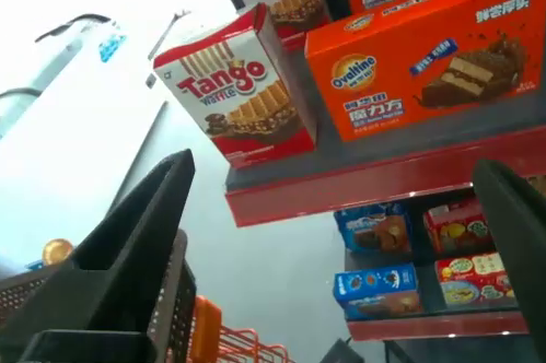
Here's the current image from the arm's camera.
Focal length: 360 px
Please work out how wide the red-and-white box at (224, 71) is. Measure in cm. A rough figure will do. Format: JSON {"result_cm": 10}
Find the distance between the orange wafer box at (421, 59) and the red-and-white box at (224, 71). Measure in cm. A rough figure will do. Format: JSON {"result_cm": 16}
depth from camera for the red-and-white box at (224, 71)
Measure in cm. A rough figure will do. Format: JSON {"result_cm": 30}
